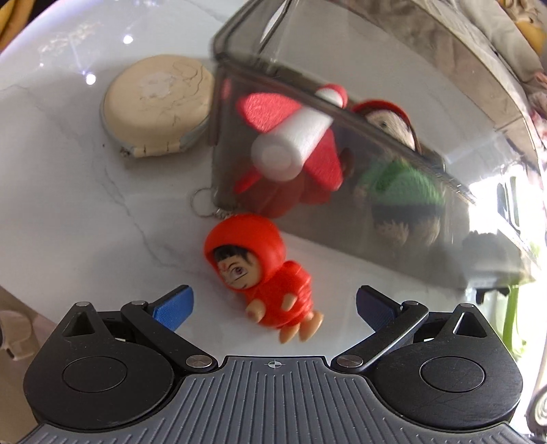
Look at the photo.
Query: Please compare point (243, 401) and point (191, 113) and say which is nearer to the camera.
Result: point (243, 401)
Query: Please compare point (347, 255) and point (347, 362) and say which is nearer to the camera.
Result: point (347, 362)
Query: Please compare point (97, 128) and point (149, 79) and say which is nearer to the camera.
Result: point (149, 79)
